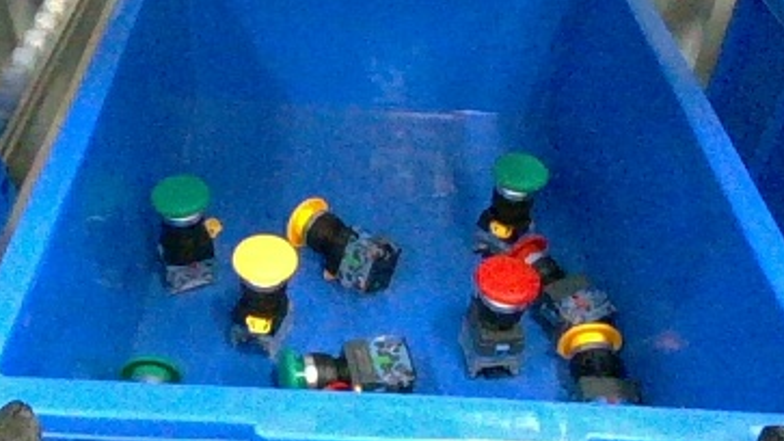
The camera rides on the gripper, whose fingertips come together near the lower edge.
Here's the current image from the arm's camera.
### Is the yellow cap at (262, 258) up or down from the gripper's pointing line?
Down.

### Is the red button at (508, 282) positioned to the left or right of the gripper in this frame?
Right.

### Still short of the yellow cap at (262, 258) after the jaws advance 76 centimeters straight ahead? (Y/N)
N.

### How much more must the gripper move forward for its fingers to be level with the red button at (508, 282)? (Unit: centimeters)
About 36.9 centimeters.

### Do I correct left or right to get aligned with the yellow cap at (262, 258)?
Left.

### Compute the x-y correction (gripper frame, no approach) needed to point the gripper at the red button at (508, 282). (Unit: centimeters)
Right by 11.5 centimeters / down by 21.1 centimeters.

